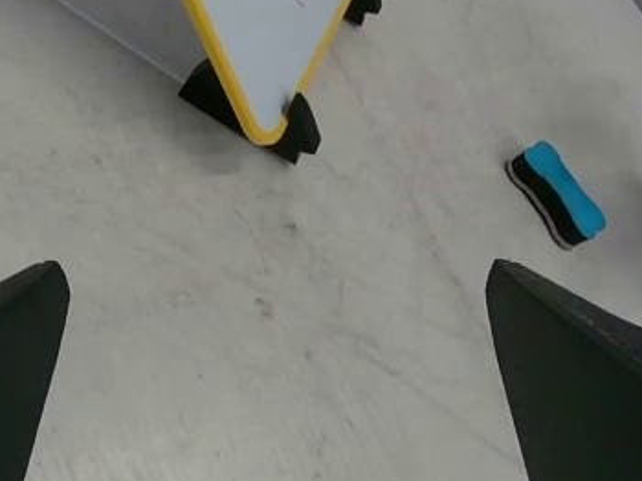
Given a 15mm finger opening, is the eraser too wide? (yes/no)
Yes.
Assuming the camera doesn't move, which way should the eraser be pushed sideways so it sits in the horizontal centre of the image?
left
